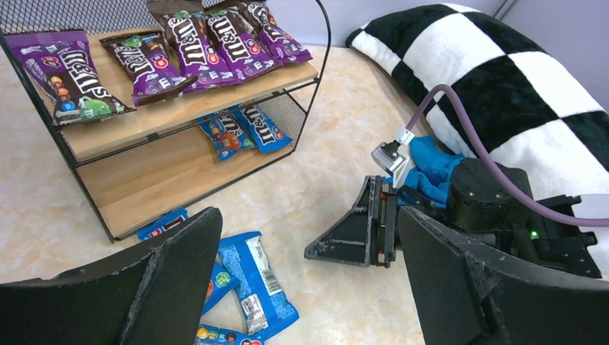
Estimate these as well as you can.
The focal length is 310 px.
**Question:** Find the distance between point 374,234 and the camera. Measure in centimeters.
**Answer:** 34.7

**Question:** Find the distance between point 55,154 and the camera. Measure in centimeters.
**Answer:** 41.9

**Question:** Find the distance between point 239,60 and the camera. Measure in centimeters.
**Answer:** 35.3

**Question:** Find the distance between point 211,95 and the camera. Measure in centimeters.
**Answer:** 32.8

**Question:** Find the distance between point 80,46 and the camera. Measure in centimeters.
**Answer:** 29.4

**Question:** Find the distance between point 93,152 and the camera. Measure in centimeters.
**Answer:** 26.3

